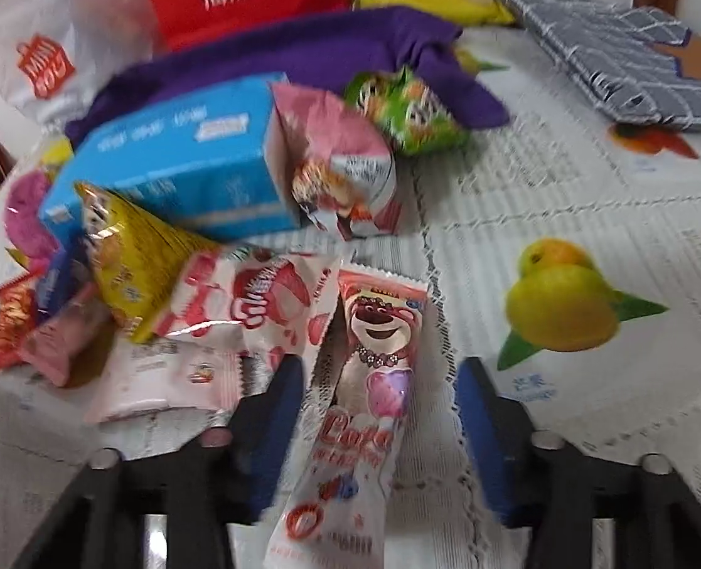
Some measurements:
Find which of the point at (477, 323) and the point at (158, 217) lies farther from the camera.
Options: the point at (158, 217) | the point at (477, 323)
the point at (158, 217)
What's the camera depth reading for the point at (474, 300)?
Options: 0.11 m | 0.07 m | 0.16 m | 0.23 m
0.16 m
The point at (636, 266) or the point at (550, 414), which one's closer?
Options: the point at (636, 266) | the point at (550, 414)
the point at (550, 414)
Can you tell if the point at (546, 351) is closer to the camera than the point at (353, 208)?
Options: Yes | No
Yes
